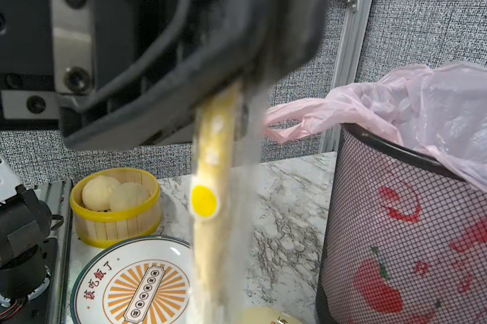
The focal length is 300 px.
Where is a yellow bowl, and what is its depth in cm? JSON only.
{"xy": [102, 228], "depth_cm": 52.2}
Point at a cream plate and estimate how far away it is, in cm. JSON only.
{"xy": [130, 296], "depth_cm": 44.8}
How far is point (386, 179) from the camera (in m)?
0.251
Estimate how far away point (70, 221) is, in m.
0.612
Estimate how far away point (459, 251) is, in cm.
23.3
